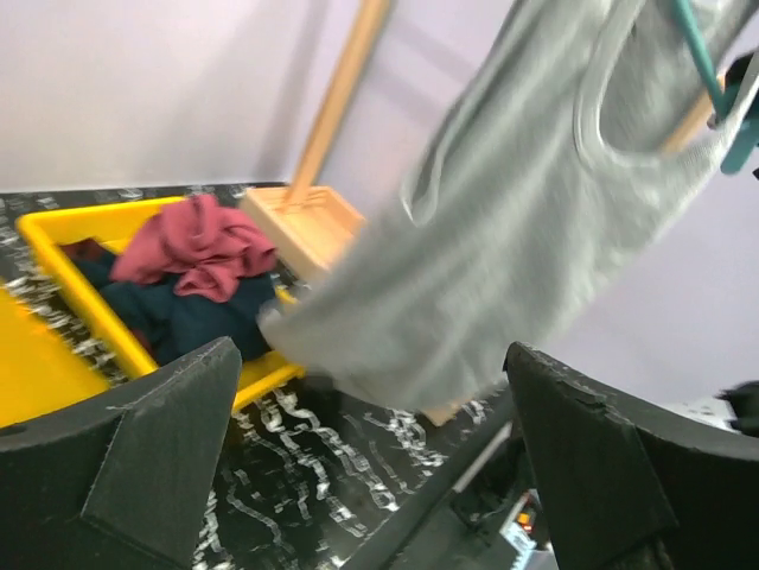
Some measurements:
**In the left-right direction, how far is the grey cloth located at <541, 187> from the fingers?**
It's 4.6 in right.

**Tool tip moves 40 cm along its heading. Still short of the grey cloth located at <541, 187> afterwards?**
no

